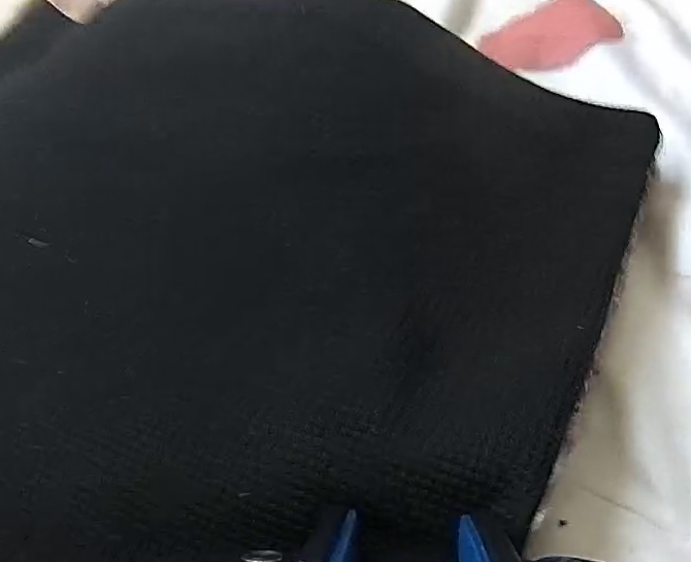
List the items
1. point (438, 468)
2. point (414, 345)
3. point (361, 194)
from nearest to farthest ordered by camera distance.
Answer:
point (438, 468) < point (414, 345) < point (361, 194)

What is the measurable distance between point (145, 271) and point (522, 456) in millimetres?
117

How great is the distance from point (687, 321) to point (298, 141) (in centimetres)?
13.3

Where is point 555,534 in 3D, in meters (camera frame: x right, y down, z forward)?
(0.054, 0.066, 0.189)

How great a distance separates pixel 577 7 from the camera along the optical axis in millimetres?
341

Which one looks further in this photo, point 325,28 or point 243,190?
point 325,28

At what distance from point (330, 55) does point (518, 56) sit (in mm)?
111

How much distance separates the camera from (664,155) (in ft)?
0.877

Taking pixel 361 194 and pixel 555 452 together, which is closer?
pixel 555 452

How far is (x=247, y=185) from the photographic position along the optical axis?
0.230m

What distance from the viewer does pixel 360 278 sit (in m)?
0.205

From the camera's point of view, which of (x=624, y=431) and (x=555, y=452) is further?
(x=624, y=431)

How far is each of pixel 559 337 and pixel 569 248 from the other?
3.4 centimetres

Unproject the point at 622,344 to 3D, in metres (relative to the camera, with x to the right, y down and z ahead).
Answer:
(0.083, 0.019, 0.224)

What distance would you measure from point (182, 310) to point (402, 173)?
7.5 centimetres

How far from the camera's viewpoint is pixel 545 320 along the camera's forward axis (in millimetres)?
201

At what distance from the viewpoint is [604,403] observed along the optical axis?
0.696 ft

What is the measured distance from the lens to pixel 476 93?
253mm

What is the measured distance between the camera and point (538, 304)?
0.205 meters

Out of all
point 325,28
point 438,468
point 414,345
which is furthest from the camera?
point 325,28

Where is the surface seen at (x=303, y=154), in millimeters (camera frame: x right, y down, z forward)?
(-13, -38, 232)

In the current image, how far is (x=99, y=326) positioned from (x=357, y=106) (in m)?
0.103

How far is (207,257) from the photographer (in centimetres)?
21.7
